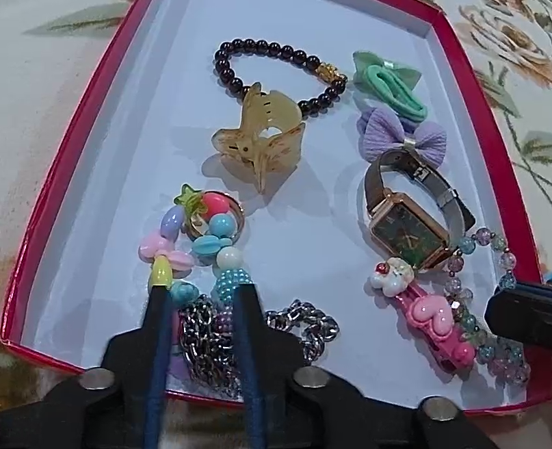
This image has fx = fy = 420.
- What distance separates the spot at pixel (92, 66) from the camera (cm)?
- Approximately 18.9 cm
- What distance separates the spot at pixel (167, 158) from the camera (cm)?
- Approximately 17.2 cm
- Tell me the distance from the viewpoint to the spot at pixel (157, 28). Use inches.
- Approximately 8.4 in
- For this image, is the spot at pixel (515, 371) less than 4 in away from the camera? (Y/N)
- N
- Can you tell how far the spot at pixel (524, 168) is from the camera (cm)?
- Approximately 26.0 cm
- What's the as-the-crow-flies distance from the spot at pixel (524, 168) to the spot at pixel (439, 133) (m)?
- Approximately 0.103 m
